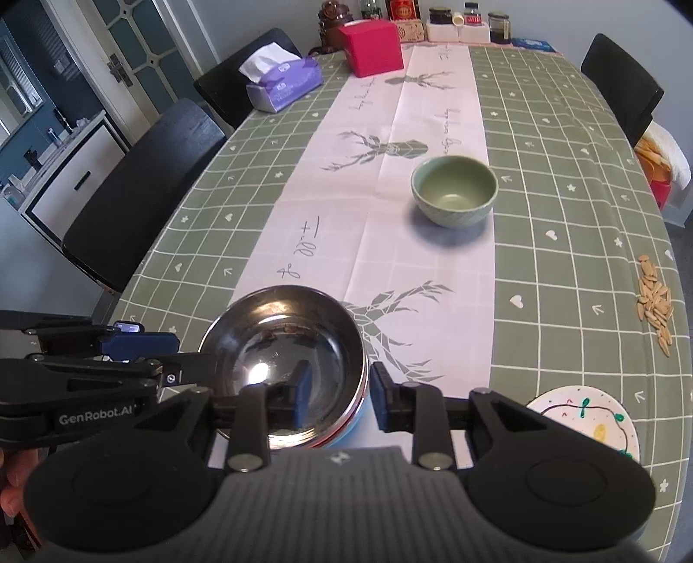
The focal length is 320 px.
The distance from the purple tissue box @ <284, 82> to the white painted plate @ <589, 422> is 75.6 cm.
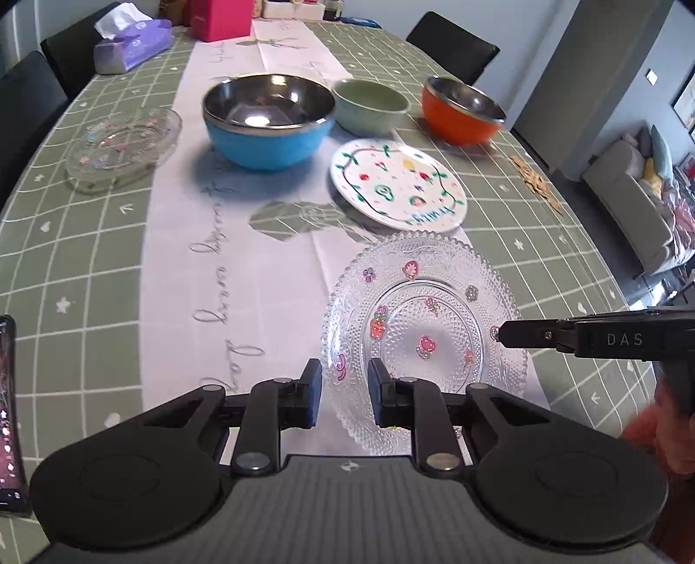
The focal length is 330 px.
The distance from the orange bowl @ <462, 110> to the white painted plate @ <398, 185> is 15.3 cm.
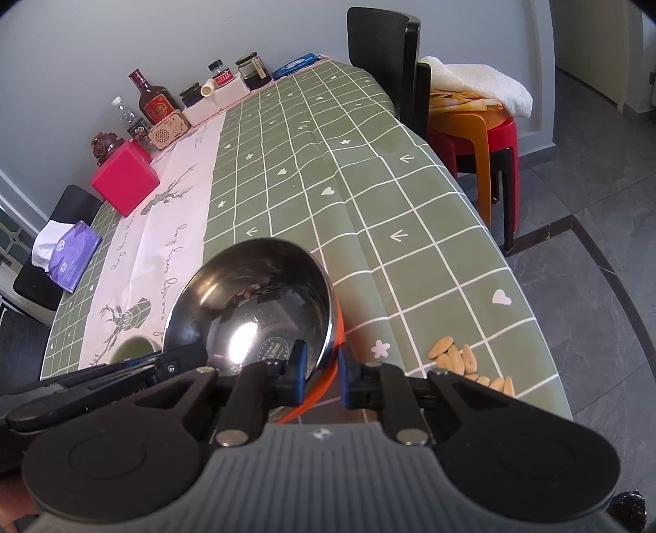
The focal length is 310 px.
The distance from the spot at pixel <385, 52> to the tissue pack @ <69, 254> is 73.0 cm.
